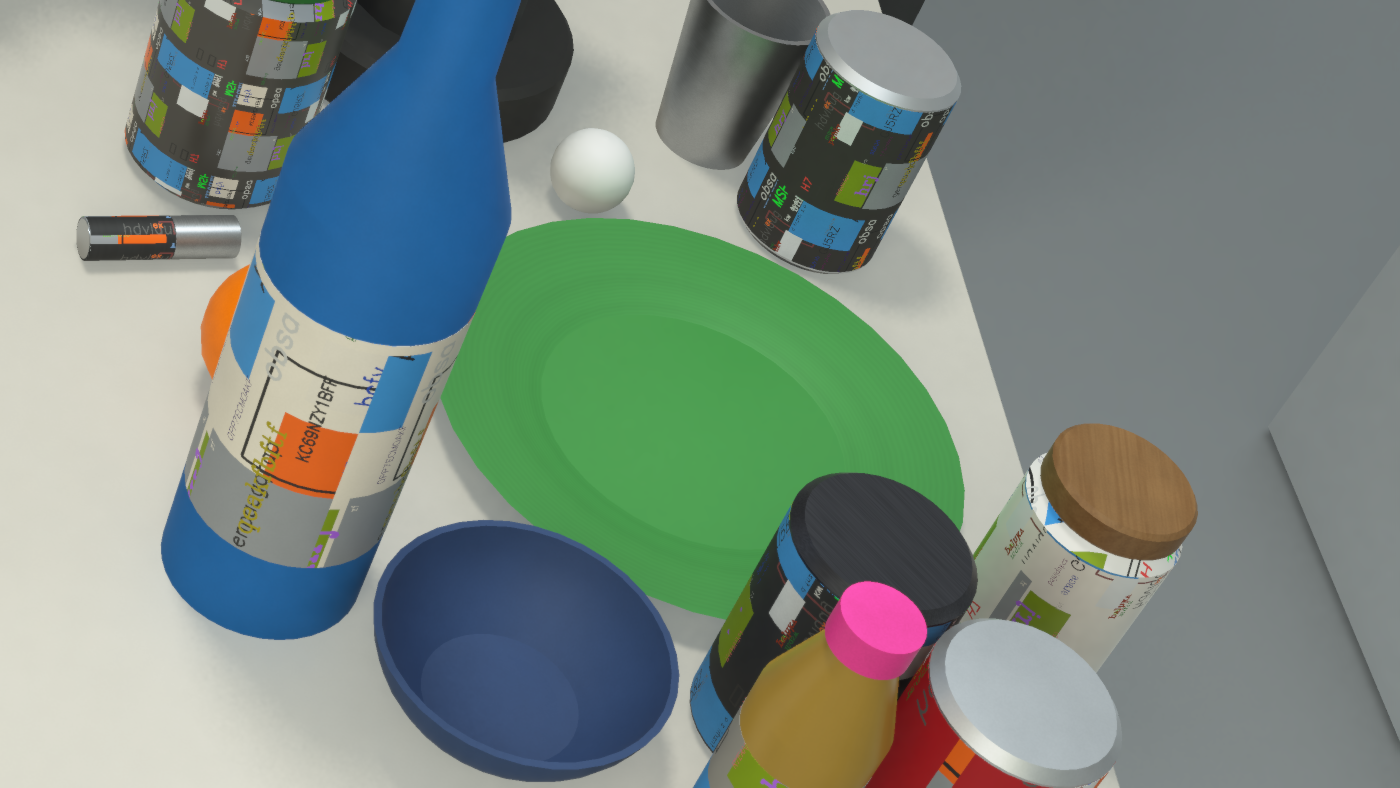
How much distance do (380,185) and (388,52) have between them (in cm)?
4.2

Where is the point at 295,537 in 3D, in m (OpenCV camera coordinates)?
(-0.141, 0.050, 0.828)

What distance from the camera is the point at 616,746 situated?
2.822ft

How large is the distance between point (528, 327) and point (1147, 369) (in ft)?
6.04

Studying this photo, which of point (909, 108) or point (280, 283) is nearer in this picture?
point (280, 283)

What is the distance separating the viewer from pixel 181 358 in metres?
0.95

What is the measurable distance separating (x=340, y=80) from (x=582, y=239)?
0.14m

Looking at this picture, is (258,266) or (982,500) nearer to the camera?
(258,266)

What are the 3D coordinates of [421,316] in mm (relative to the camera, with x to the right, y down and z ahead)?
(-90, -25, 767)

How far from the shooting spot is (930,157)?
9.634 ft

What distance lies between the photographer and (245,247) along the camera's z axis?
3.329 ft

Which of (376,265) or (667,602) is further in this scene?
(667,602)

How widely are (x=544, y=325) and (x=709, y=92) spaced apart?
178 mm

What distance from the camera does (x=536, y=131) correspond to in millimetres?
1155

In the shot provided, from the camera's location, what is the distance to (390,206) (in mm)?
741

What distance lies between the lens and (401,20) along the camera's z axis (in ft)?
3.62

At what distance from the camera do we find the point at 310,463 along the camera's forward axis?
805 mm
